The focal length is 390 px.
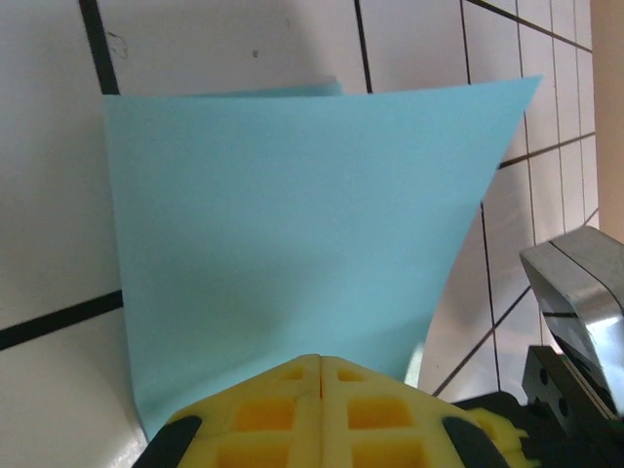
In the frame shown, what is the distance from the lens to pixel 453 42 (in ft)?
0.68

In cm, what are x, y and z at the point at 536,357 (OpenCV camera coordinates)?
(9.5, 5.1, 16.0)

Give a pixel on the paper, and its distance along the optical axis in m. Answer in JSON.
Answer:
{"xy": [292, 205], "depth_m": 0.114}

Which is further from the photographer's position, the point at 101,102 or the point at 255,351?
the point at 255,351

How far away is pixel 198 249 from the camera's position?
0.10m

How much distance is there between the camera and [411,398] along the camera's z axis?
0.230ft

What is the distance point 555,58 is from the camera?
354 millimetres

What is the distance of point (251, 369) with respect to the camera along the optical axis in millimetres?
113

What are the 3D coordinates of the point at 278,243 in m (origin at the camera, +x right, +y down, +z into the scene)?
(-0.009, 0.002, 0.113)

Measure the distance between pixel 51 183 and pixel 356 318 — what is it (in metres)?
0.10

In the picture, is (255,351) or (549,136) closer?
(255,351)

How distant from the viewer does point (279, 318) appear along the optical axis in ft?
0.39

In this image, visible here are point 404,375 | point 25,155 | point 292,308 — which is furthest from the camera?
point 404,375

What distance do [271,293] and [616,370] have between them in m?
0.10

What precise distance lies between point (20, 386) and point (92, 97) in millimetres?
61

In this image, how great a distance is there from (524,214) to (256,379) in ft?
0.91

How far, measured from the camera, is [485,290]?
23.7 cm

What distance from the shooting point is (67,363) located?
80mm
